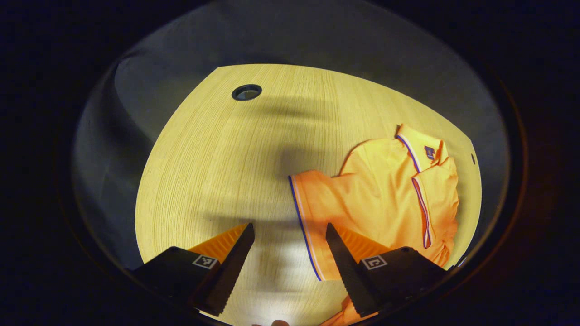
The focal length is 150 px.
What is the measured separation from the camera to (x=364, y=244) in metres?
0.096

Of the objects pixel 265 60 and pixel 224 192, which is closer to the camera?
pixel 224 192

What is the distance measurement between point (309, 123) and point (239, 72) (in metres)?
0.236

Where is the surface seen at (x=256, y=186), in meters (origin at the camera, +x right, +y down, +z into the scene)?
(-0.039, 0.025, 0.160)

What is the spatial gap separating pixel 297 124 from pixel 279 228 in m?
0.154

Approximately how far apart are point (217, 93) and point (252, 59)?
148 mm

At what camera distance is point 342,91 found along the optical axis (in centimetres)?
23.7

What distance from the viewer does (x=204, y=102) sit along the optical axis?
0.211 meters

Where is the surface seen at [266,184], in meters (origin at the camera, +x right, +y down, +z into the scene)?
(-0.027, 0.023, 0.161)

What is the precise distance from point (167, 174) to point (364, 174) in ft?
0.904

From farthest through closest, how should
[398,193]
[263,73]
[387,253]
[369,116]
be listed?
1. [263,73]
2. [369,116]
3. [398,193]
4. [387,253]

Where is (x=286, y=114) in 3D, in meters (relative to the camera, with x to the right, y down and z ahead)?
(-0.007, -0.089, 0.203)

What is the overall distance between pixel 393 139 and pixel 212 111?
30.8 cm

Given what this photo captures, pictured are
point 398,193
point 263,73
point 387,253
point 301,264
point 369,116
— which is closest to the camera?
point 387,253

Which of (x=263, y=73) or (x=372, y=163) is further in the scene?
(x=263, y=73)

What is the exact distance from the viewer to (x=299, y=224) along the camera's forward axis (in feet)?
0.484

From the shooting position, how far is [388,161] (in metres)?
0.179

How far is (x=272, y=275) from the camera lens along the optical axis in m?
0.123

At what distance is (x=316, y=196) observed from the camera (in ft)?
0.519

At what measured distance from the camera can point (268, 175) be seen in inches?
6.53

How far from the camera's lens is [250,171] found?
0.166m

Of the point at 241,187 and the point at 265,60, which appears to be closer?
the point at 241,187

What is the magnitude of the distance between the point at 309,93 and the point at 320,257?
0.920 feet
